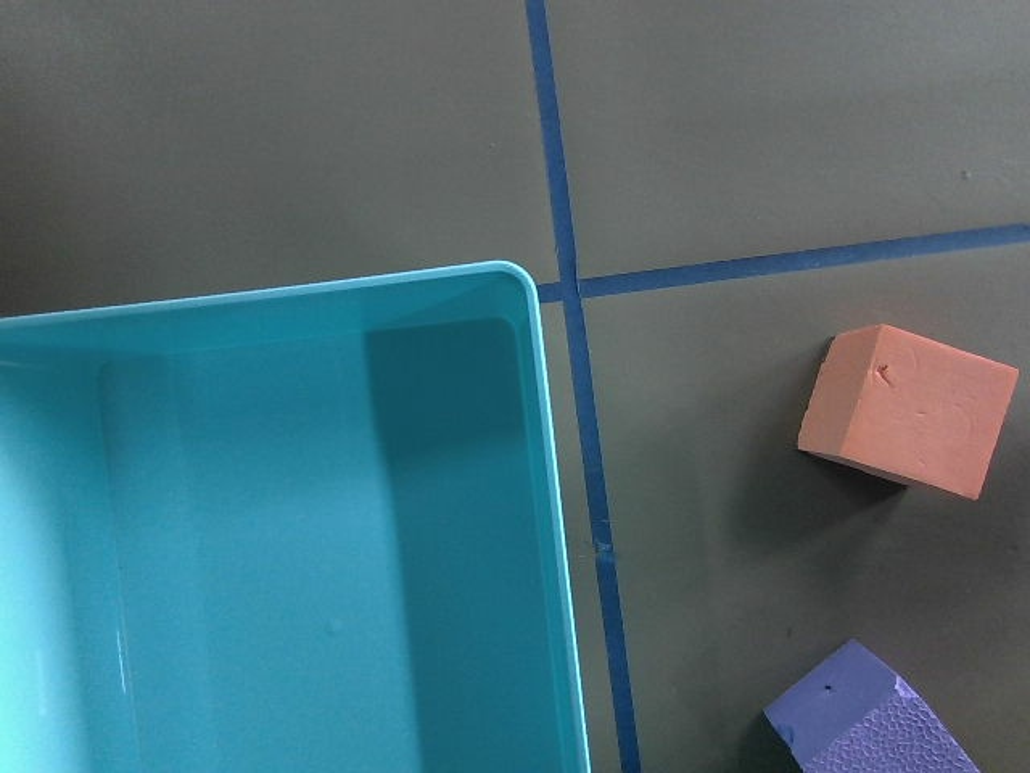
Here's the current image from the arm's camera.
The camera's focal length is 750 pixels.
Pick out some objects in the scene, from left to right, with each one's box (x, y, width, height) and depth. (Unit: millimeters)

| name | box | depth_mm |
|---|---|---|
| teal plastic bin | [0, 262, 589, 511] | 388 |
| purple foam block | [764, 641, 214, 132] | 336 |
| orange foam block | [798, 325, 221, 174] | 326 |

